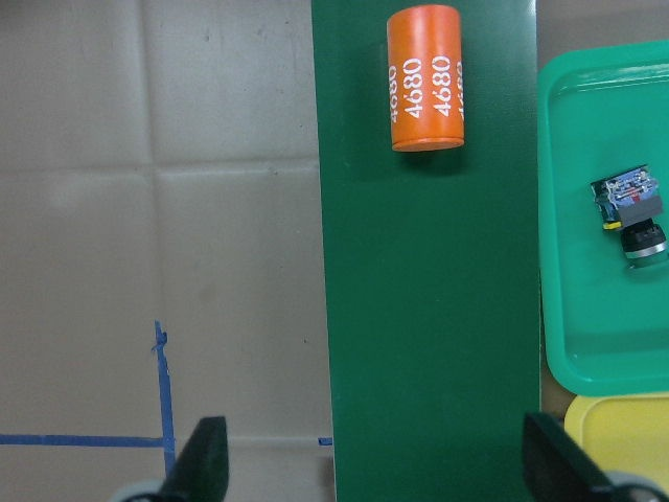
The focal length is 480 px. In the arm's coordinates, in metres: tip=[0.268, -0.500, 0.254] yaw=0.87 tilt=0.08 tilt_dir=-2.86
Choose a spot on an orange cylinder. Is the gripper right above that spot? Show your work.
Orange cylinder: pixel (423, 31)
Where the gripper would land: (372, 321)
Gap right in the image ≈ 0.033 m
Gap up in the image ≈ 0.182 m
Image right, in the arm's axes = (cos(yaw), sin(yaw)) = (cos(0.87), sin(0.87)) = (0.645, 0.764)
Image up, in the arm's axes = (-sin(yaw), cos(yaw)) = (-0.764, 0.645)
Move = gap right · image right + gap up · image up = 0.033 · (0.645, 0.764) + 0.182 · (-0.764, 0.645) = (-0.118, 0.143) m
New position = tip + move = (0.268, -0.500) + (-0.118, 0.143) = (0.150, -0.357) m
Length of the move = √((-0.118)² + 0.143²) = 0.185 m
Lined up (within 0.02 m)? 0.185 ≥ 0.02, so no
